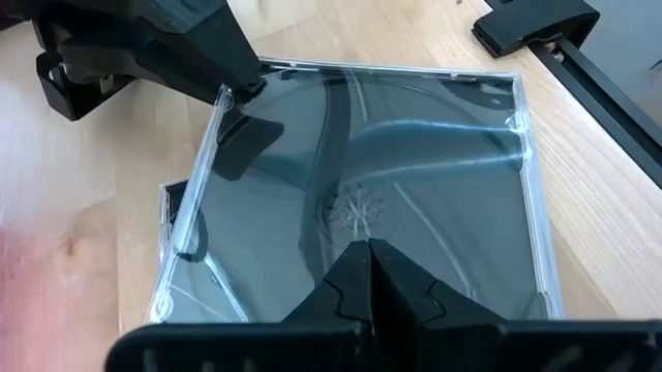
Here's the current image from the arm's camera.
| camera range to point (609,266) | 10.9 cm |
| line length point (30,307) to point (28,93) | 12.9 cm |
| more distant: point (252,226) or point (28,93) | point (28,93) |
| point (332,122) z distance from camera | 14.5 cm |
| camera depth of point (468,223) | 12.5 cm |
